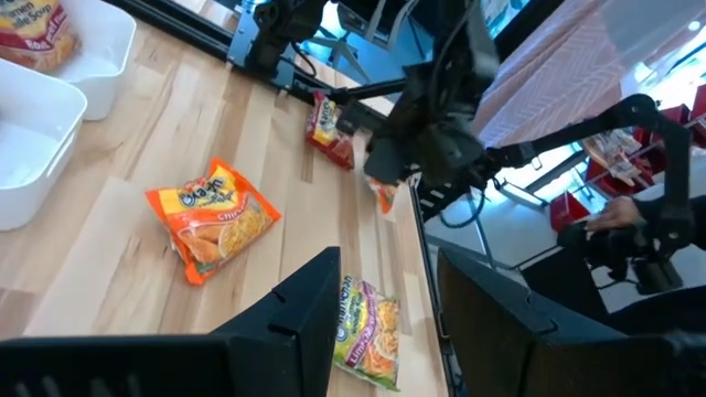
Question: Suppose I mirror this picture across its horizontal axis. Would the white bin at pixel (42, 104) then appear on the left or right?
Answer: left

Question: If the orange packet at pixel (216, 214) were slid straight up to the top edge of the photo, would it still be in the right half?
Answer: no

